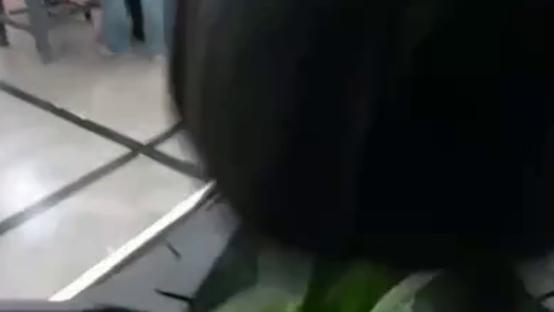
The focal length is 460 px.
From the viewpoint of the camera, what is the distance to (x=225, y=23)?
2.40 inches

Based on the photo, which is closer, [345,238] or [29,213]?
[345,238]

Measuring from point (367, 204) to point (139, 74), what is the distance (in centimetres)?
310.3

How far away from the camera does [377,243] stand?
0.216 ft

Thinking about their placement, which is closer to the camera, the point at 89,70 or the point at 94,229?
the point at 94,229

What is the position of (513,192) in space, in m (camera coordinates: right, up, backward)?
(0.032, -0.005, -0.061)

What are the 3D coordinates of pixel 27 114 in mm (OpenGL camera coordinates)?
(-1351, 229, -2538)

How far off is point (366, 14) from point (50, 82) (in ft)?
10.486

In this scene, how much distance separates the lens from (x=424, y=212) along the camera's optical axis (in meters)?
0.064

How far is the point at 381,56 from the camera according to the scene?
2.19 inches

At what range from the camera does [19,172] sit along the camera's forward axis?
6.824ft

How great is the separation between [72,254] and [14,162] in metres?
0.758

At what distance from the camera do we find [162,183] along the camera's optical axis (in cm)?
199.2

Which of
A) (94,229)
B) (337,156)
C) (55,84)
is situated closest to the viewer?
(337,156)

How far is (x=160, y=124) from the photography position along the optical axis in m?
2.428

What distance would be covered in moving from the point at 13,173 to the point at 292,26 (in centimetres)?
232.4

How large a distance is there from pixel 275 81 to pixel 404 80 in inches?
0.65

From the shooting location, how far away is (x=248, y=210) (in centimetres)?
6.9

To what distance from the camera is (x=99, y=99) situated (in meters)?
2.684

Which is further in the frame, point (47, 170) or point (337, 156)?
point (47, 170)

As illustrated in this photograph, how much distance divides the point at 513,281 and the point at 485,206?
0.041 feet

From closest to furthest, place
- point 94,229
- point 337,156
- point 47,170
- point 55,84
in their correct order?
1. point 337,156
2. point 94,229
3. point 47,170
4. point 55,84

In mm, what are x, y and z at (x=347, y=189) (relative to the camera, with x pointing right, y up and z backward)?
(10, -5, -63)
